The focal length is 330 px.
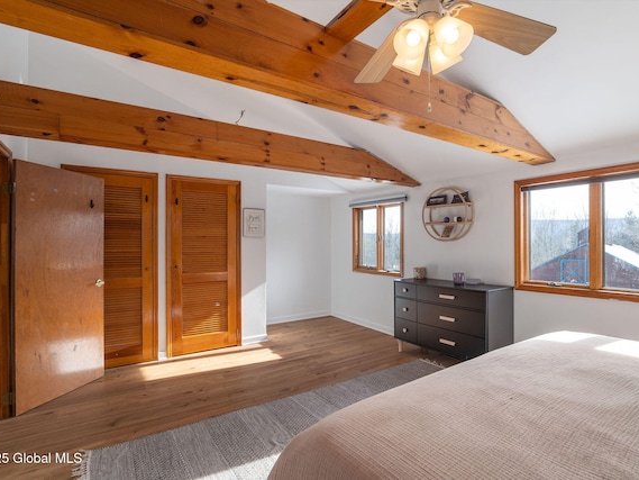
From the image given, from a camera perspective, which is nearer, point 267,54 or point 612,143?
point 267,54

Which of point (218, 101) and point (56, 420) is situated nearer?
point (56, 420)

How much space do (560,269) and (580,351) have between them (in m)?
1.69

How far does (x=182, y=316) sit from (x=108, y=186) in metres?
1.58

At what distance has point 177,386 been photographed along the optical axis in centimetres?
301

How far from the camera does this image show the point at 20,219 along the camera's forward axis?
8.51ft

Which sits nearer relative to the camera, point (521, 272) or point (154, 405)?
point (154, 405)

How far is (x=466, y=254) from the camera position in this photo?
12.3ft

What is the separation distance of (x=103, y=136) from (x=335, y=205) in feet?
12.2

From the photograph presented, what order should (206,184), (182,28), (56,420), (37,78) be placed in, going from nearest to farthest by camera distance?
(182,28), (56,420), (37,78), (206,184)

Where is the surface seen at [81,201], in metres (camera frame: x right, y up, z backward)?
(-2.14, 0.34, -3.07)

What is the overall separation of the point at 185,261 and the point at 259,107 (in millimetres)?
1894

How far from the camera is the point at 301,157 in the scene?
3.33m

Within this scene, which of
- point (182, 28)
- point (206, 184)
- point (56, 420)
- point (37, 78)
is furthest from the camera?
point (206, 184)

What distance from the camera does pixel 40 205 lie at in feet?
9.01

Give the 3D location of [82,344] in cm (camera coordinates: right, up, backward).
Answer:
(-212, -93, -305)

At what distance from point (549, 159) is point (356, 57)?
2196 millimetres

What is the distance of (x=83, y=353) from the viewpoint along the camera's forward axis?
306 centimetres

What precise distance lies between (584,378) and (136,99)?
163 inches

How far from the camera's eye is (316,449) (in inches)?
40.4

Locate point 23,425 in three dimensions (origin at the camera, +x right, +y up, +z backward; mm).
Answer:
(-2093, -1310, -2416)

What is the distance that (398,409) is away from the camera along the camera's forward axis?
111 centimetres

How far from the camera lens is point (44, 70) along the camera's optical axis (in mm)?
3043
